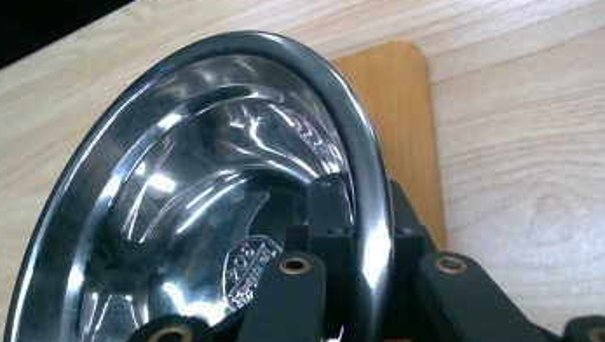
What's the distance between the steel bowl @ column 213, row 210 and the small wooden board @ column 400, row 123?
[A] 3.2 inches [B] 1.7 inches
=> [A]
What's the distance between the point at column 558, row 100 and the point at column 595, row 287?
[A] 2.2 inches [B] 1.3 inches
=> [A]
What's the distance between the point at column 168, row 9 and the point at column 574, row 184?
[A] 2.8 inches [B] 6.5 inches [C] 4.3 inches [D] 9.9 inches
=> [D]
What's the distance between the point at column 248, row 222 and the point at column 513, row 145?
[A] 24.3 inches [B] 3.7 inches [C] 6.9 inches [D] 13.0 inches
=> [B]
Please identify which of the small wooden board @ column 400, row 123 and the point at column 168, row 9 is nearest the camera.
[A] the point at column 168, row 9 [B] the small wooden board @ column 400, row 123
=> [B]
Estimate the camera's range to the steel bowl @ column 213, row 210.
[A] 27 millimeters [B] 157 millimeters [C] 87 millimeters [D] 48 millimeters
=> [B]
